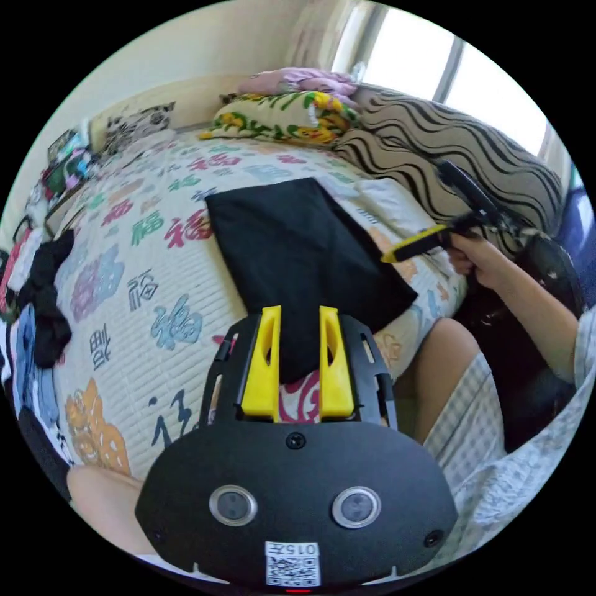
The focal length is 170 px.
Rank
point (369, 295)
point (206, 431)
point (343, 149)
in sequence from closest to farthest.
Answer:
1. point (206, 431)
2. point (369, 295)
3. point (343, 149)

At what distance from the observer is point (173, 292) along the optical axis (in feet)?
0.779

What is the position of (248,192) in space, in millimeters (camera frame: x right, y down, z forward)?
(-116, -252, 338)

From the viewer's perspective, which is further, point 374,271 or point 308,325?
point 374,271

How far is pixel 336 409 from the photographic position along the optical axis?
0.198ft

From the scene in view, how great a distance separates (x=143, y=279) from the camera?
0.235m

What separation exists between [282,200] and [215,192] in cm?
19.8

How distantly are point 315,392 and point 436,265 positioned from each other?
46.6 cm

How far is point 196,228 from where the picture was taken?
30.4cm

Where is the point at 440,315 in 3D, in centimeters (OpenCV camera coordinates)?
(32.1, 2.6, 31.9)

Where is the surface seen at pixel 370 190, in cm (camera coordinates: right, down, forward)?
(22.1, -35.3, 44.7)

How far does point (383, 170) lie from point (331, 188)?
0.424 meters

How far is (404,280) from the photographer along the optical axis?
31.1 centimetres

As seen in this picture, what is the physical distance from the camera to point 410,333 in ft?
0.894

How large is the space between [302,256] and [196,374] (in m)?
0.245

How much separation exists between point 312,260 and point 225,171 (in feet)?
1.556

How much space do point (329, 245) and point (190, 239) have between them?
0.891 ft

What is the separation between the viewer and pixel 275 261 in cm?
27.6

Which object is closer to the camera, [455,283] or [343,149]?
[455,283]

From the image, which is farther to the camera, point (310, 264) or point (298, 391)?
point (310, 264)

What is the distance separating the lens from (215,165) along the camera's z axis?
46.8cm

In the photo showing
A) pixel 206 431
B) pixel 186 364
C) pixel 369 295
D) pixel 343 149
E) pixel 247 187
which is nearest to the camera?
pixel 206 431

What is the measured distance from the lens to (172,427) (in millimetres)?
154
